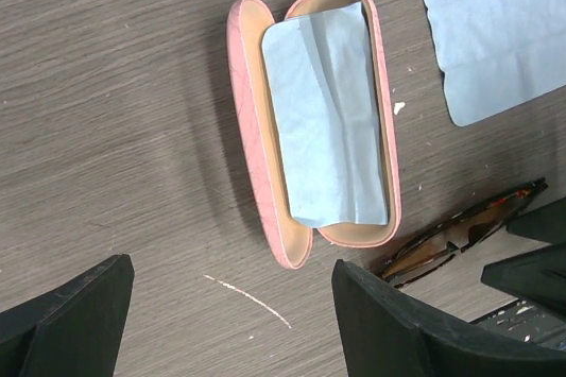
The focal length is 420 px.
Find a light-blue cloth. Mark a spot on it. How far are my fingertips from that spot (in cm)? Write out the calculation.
Where the fingertips would meet: at (231, 264), depth ≈ 14.9 cm
Light-blue cloth: at (315, 53), depth ≈ 26.2 cm
Forward = object depth - fingertip depth = 26.2 - 14.9 = 11.3 cm
Right of the fingertips ≈ 5.2 cm
Down from the fingertips ≈ -12.0 cm
Total distance = sqrt(forward^2 + right^2 + down^2) = sqrt(11.3^2 + 5.2^2 + (-12.0)^2) = 17.3 cm
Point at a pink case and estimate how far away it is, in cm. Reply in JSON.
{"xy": [263, 161], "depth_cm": 22.9}
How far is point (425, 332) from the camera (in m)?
0.080
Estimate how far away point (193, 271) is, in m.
0.286
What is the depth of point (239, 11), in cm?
21.4
